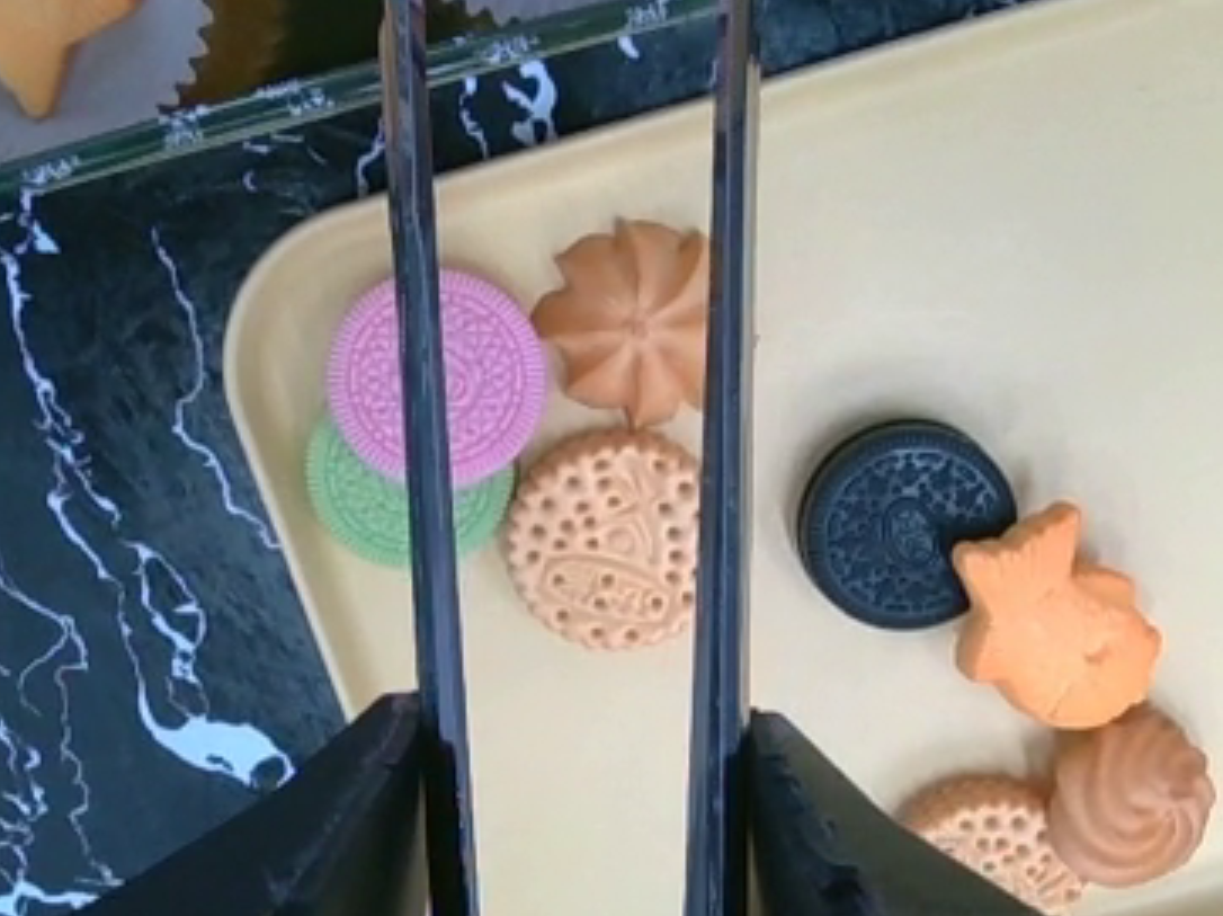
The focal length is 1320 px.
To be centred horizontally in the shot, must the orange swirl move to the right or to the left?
Left

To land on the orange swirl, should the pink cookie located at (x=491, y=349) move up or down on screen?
Down

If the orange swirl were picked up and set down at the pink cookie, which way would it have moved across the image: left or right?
Left

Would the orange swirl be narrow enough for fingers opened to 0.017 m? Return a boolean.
False

